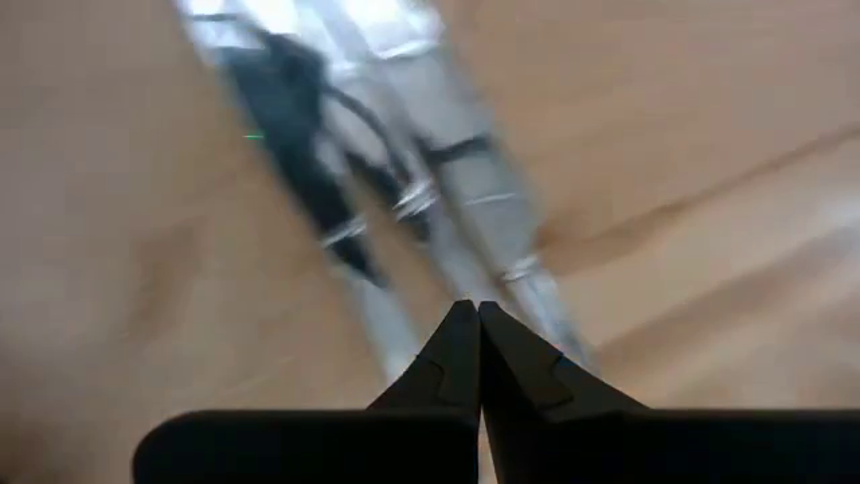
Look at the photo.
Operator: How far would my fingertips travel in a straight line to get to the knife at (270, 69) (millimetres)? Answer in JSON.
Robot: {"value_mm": 78}
